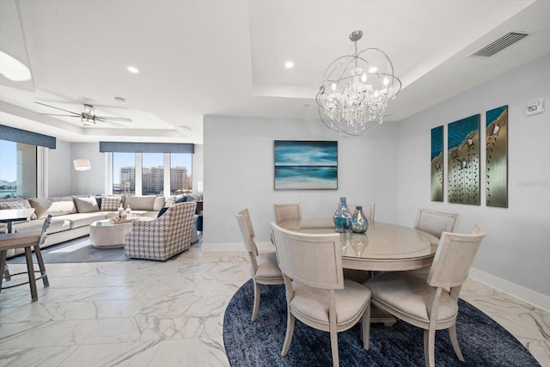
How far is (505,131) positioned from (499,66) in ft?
2.29

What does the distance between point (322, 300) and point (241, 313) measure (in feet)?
3.23

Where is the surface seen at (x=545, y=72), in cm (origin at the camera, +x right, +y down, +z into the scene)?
(264, -108, 203)

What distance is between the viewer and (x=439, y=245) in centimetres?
124

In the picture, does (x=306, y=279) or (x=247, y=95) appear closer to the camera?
(x=306, y=279)

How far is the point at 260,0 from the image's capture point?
1603 millimetres

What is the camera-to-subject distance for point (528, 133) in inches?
84.2

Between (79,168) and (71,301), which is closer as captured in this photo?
(71,301)

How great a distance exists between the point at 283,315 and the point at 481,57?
315 cm

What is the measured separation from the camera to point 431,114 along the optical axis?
333 centimetres

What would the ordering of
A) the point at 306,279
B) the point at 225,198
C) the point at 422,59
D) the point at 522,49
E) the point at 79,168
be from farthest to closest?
the point at 79,168, the point at 225,198, the point at 422,59, the point at 522,49, the point at 306,279

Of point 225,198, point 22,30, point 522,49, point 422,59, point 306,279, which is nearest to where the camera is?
point 306,279

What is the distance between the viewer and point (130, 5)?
1.45 meters

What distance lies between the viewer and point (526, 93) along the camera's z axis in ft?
7.09

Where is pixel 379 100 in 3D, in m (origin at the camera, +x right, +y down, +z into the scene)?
(1.08, -0.85, 2.14)

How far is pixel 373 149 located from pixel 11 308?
17.4ft

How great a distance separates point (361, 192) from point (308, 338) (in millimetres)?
3036

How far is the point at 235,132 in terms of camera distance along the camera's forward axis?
3.85 meters

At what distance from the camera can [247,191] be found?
12.7ft

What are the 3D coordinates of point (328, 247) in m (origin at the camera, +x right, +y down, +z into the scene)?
(0.29, 0.35, 1.13)

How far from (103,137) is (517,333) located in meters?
8.04

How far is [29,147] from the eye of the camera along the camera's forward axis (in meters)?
5.21

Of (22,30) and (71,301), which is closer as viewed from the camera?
(22,30)
